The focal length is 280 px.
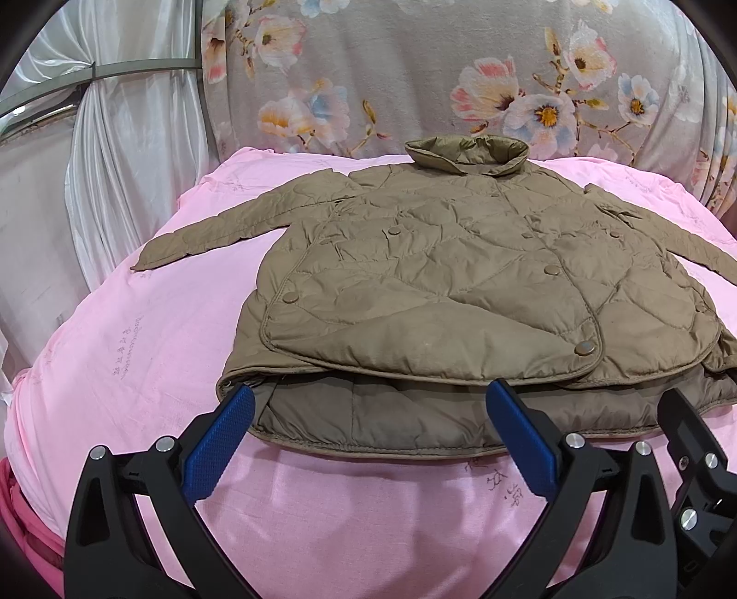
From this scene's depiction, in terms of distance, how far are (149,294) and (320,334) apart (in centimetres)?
32.5

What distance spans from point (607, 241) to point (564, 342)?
0.604 ft

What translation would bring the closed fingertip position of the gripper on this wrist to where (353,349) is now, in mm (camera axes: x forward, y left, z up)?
(21, 8, 8)

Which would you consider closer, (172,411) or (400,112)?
(172,411)

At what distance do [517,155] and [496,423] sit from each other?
22.40 inches

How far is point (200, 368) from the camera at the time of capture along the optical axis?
199mm

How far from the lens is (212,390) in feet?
0.59

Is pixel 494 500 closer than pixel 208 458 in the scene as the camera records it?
No

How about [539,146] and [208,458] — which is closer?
[208,458]

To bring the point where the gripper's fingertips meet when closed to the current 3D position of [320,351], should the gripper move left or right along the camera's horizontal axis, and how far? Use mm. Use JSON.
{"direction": "left", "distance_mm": 27}

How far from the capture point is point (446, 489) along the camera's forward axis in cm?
11.5

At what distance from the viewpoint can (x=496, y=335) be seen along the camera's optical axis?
0.14m

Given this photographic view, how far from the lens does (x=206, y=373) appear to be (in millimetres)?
194

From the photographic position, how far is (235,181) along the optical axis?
55.9 centimetres

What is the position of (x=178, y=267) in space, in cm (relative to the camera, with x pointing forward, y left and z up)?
(37.0, 29.8, 5.0)

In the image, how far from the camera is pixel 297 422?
0.14 metres

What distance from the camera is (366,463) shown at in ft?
0.43

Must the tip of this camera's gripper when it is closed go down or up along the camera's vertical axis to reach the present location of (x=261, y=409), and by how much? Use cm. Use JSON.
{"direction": "down", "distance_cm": 2.6}

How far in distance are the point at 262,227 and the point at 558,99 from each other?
756 millimetres

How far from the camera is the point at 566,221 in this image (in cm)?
28.7

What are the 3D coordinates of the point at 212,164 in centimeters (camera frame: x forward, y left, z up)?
(65.9, 45.1, 38.9)

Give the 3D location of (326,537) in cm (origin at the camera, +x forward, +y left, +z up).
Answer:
(10.2, 2.1, -11.6)

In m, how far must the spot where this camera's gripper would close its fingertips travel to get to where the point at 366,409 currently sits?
0.02

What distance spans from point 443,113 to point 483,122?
108mm

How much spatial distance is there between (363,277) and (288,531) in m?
0.19

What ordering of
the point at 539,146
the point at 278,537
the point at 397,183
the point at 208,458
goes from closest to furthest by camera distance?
the point at 208,458
the point at 278,537
the point at 397,183
the point at 539,146

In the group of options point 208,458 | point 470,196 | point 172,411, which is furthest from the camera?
point 470,196
